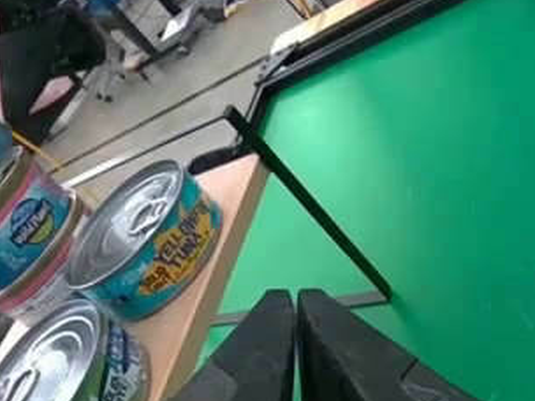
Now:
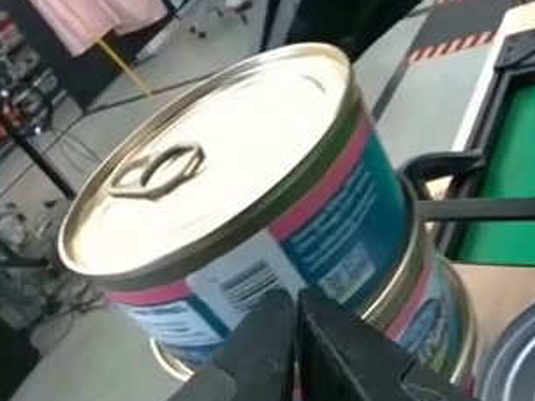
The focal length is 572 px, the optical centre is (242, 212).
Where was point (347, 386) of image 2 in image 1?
on the gripper
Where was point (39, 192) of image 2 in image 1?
out of view
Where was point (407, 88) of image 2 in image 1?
hidden
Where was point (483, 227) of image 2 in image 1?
hidden
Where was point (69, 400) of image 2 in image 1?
out of view
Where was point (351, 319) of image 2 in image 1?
on the gripper
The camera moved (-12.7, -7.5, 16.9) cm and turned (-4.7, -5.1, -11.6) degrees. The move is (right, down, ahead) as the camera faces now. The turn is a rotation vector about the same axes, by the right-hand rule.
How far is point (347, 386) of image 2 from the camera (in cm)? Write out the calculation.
Same point in image 1: it moves with the camera, so can't triangulate
Depth by eye ≈ 7.0 cm
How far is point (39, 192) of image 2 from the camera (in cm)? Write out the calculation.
Same point in image 1: out of view, so can't triangulate
Depth by eye ≈ 370.1 cm
